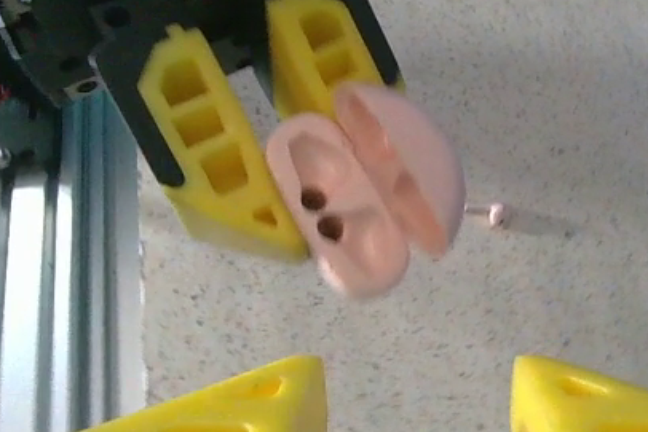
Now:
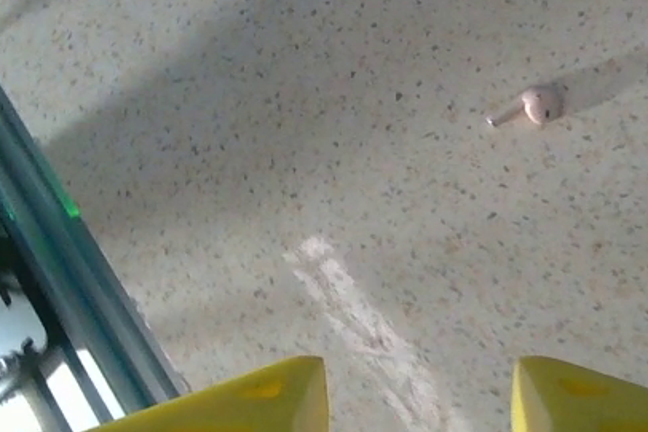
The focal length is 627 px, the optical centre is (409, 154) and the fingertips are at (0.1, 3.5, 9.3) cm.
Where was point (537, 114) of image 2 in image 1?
[495, 218]
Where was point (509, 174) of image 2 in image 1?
[458, 242]
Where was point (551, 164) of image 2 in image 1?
[485, 251]
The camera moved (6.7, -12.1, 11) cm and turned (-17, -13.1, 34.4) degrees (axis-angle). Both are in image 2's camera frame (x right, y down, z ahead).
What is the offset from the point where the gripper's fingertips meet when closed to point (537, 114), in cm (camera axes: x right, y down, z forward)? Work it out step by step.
In image 1: (495, 218)
Lens distortion: small
Without the rotation = (495, 218) rotated by (17, 13.1, -34.4) degrees = (611, -72)
Shift in y = -72 - 114 = -186 px
Pixels from centre = -72 - 154 = -226 px
Depth = (focal length · move down - pixels from centre · move ahead) / shift = (627 · (-12.1) - (-226) · 11) / (-186) = (-7586.7 - (-2486)) / (-186) = -5100.7 / (-186) = 27.4 cm
Right of the camera = (x - centre x) · depth / focal length = (537 - 409) · 27.4 / 627 = 5.6 cm
Down from the camera = (y - centre y) · depth / focal length = (114 - 154) · 27.4 / 627 = -1.7 cm
From the fingertips = (right, down, depth) - fingertips = (5.6, -1.7, 27.4) - (0.1, 3.5, 9.3) = (5.5, -5.2, 18.1) cm
Between the fingers? no
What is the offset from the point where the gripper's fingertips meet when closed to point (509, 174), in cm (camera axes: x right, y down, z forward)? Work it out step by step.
In image 1: (458, 242)
Lens distortion: small
Without the rotation = (458, 242) rotated by (17, 13.1, -34.4) degrees = (589, -26)
Shift in y = -26 - 174 = -200 px
Pixels from centre = -26 - 154 = -180 px
Depth = (focal length · move down - pixels from centre · move ahead) / shift = (627 · (-12.1) - (-180) · 11) / (-200) = (-7586.7 - (-1980)) / (-200) = -5606.7 / (-200) = 28.0 cm
Right of the camera = (x - centre x) · depth / focal length = (509 - 409) · 28.0 / 627 = 4.5 cm
Down from the camera = (y - centre y) · depth / focal length = (174 - 154) · 28.0 / 627 = 0.9 cm
From the fingertips = (right, down, depth) - fingertips = (4.5, 0.9, 28.0) - (0.1, 3.5, 9.3) = (4.4, -2.6, 18.7) cm
Between the fingers? no
